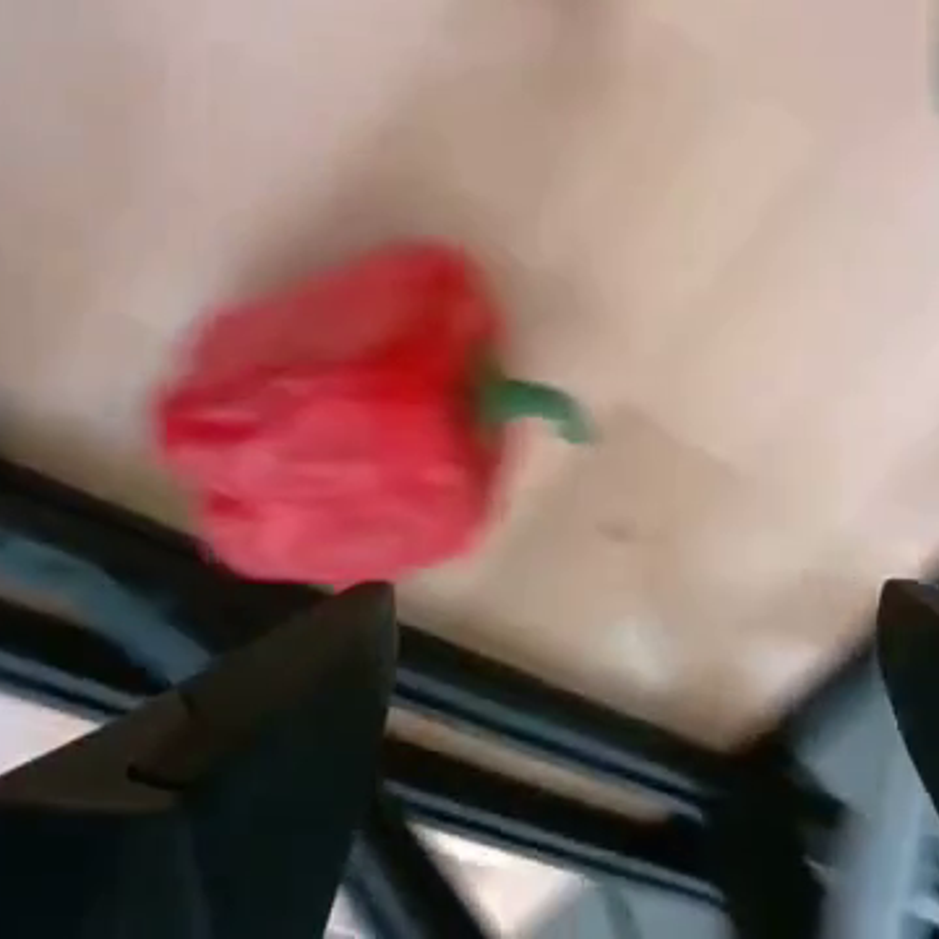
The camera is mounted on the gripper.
Input: Along the approach direction, how far is the red pepper at (x=337, y=405) past the fingertips?
Output: 81 millimeters.
Input: If I want the fingers aimed exactly at the red pepper at (x=337, y=405), how do I shift them without going forward?
Output: Left: 56 millimeters / up: 7 millimeters.
